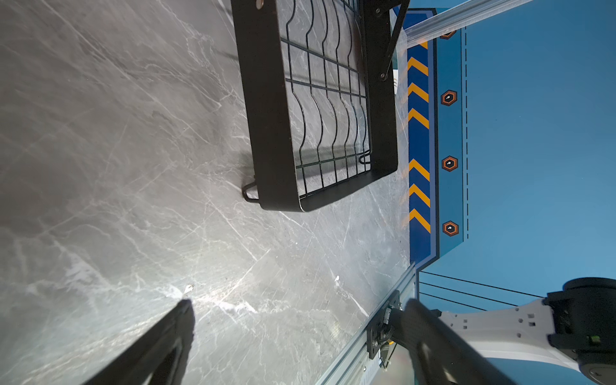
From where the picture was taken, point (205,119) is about 19.0 centimetres away.
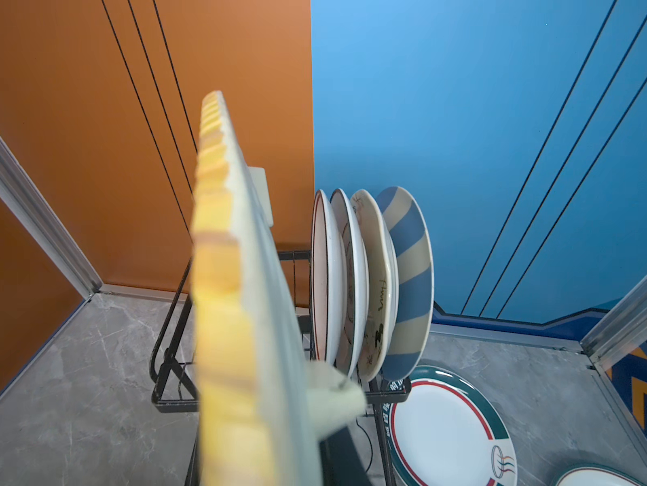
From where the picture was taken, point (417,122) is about 39.2 centimetres away.
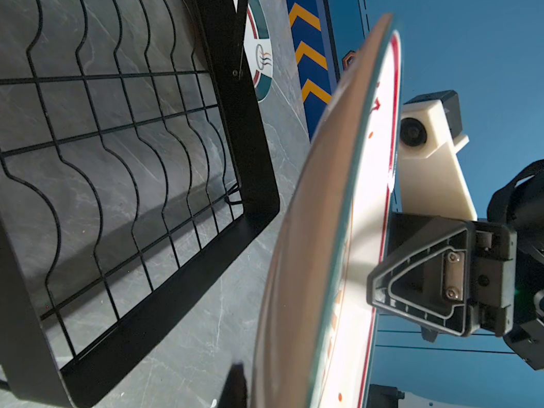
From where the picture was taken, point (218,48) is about 36.9 centimetres away.
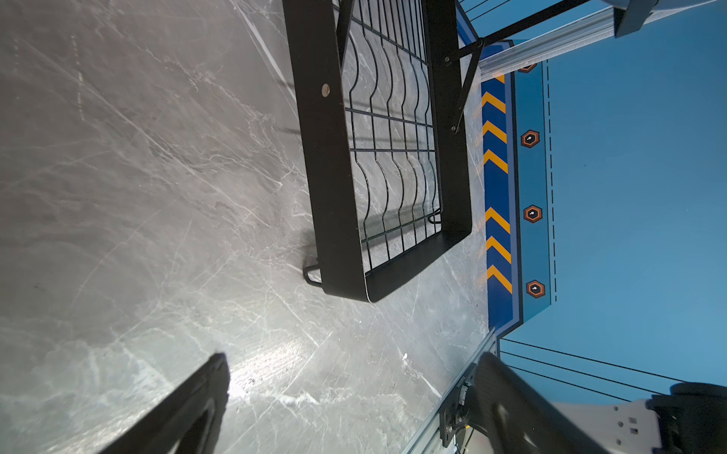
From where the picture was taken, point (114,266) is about 14.3 centimetres away.
